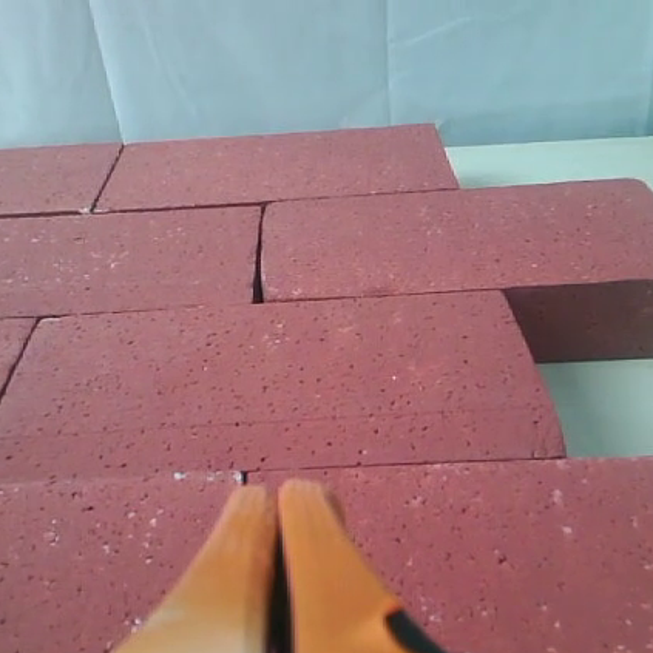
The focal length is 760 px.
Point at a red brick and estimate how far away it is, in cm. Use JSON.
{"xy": [408, 378], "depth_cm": 33.2}
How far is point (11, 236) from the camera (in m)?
0.474
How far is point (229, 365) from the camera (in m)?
0.349
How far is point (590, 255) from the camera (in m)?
0.403
